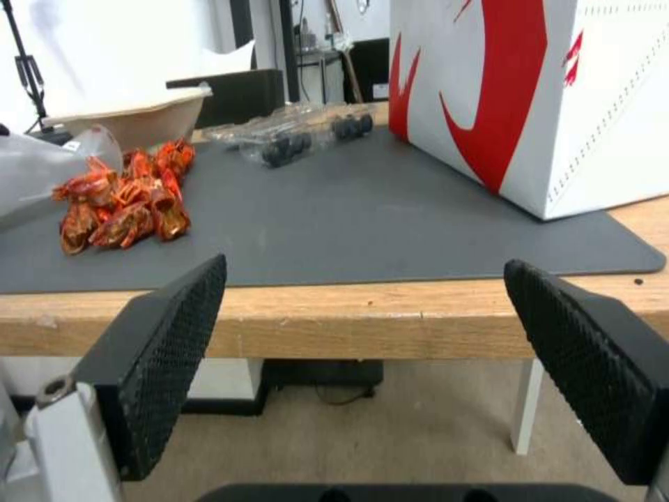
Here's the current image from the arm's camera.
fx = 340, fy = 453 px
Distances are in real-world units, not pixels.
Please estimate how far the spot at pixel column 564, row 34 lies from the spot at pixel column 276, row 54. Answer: Around 43.9 inches.
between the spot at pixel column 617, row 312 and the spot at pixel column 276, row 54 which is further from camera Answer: The spot at pixel column 276, row 54.
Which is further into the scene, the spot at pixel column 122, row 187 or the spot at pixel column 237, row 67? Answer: The spot at pixel column 237, row 67.
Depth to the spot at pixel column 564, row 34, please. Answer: Around 7.7 inches.
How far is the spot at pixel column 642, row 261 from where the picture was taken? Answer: Around 7.4 inches.
